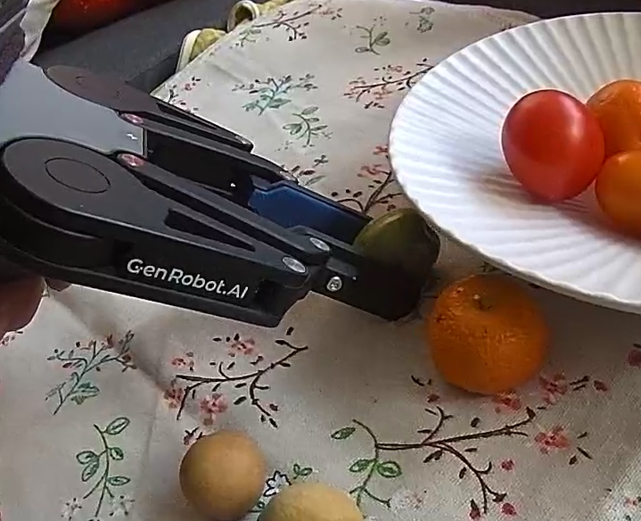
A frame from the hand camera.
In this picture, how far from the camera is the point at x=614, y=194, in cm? The point at x=614, y=194 sits 22.0cm from the camera.
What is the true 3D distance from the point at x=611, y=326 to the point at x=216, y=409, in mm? The straight-line distance between the point at x=611, y=326 and the point at x=216, y=409 is 138mm.
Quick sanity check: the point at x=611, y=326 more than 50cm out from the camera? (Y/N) N.
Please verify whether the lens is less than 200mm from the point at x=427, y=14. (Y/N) N.
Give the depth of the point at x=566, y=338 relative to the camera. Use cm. From the viewpoint of this photo, the point at x=566, y=338 is 20.7cm away.
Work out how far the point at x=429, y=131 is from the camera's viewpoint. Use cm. From the viewpoint of this photo, the point at x=429, y=131 is 25.9cm away.
